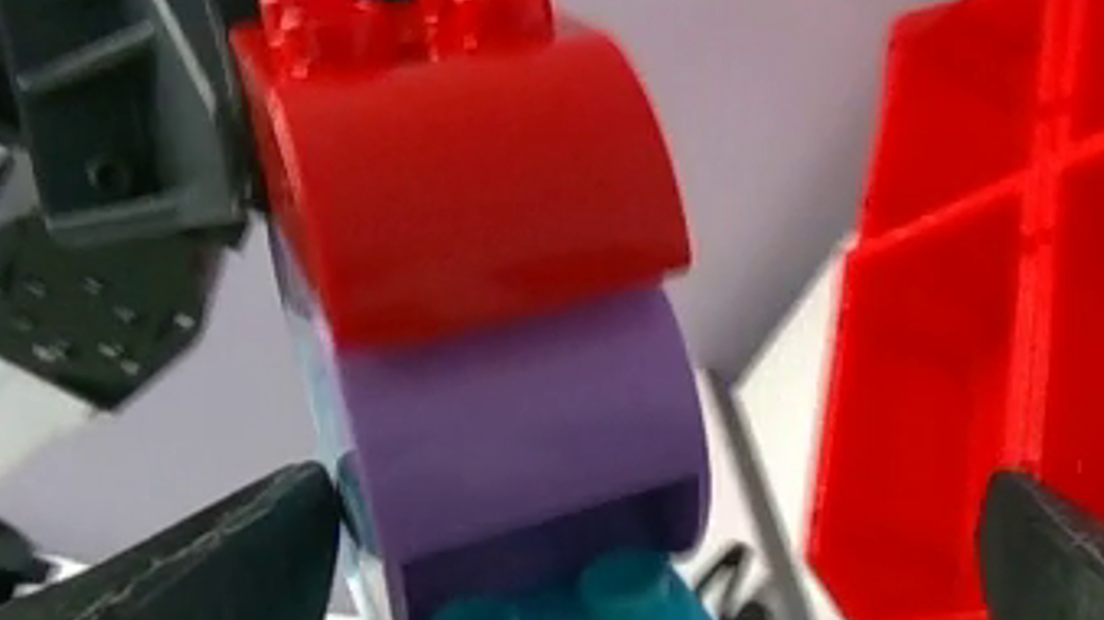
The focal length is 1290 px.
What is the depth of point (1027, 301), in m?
0.456
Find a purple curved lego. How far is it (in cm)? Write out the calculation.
Position in the image: (530, 448)
Endpoints: (362, 500), (704, 426)
Size in the image = √((704 − 362)² + (500 − 426)²) = 350 px
Real size ≈ 3.1 cm
Distance = focal length × real size ÷ size in the image = 1290 × 3.1 ÷ 350 = 11.4 cm
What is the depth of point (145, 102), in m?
0.191
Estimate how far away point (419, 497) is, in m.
0.109
